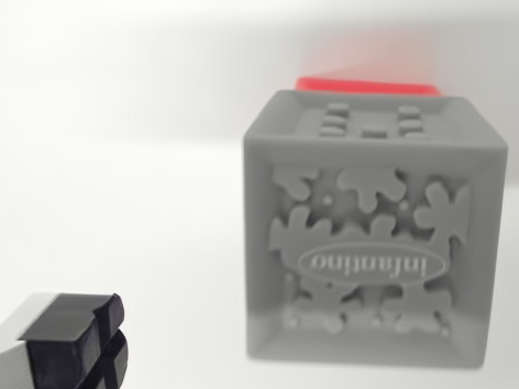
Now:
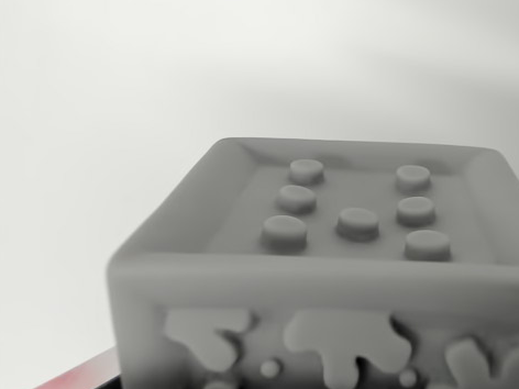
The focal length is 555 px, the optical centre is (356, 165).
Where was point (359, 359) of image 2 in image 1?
moved
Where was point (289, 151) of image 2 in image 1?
moved
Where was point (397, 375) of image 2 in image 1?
moved
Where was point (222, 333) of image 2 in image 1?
moved
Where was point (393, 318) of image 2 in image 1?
moved
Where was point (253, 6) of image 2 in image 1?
out of view
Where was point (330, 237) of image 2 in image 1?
moved
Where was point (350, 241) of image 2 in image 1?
moved
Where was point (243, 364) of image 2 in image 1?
moved
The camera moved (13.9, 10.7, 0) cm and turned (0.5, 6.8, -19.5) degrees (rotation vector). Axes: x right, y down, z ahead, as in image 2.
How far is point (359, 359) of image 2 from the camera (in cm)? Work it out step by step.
In image 1: it moved, so can't triangulate
Depth ≈ 7.3 cm
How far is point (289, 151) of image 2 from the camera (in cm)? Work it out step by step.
In image 1: it moved, so can't triangulate
Depth ≈ 10.4 cm
